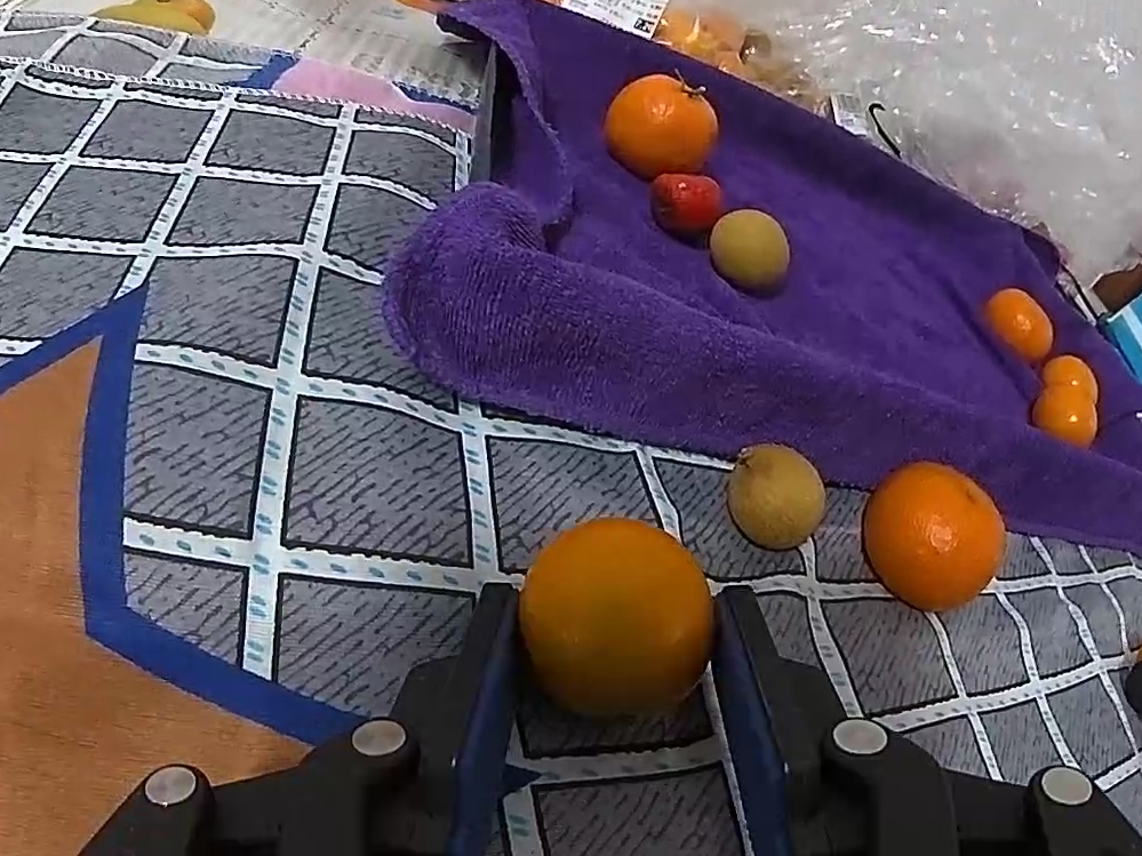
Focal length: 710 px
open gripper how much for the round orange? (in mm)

31 millimeters

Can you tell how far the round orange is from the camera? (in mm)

103 millimeters

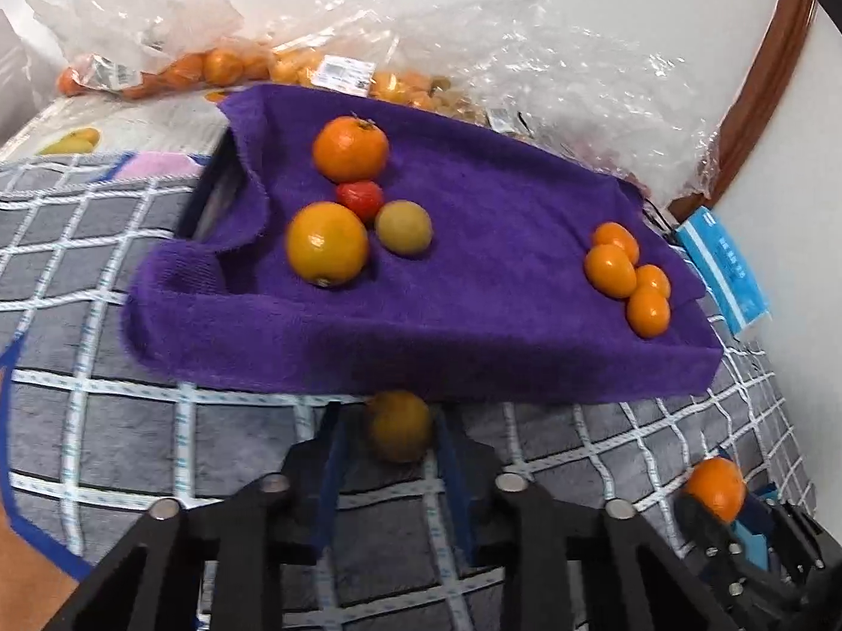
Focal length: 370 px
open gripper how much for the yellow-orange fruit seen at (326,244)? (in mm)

33 millimeters

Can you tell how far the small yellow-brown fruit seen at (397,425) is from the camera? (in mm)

110 millimeters

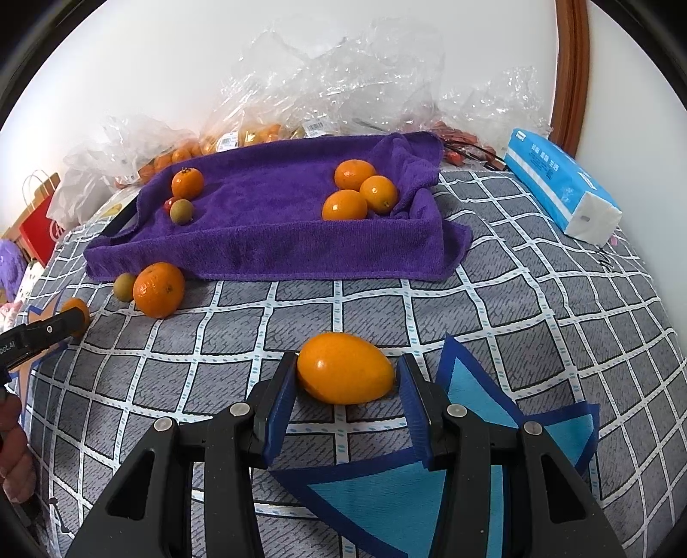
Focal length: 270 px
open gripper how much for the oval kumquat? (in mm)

41 millimeters

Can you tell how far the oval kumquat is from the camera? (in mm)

100 millimeters

